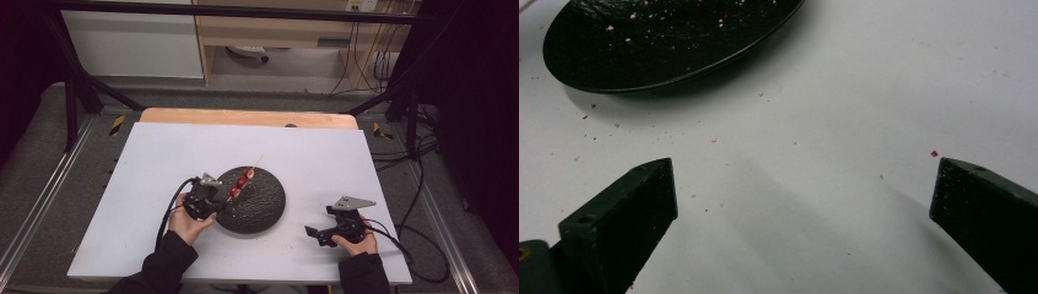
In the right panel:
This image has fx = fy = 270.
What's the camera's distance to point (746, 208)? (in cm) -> Approx. 12.1 centimetres
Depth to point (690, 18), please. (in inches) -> Approx. 8.0 inches
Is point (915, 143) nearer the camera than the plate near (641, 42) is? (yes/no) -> Yes
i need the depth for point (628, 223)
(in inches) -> Approx. 2.5 inches
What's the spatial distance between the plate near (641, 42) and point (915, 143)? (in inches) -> Approx. 7.7 inches
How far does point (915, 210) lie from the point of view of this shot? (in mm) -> Approx. 108 millimetres
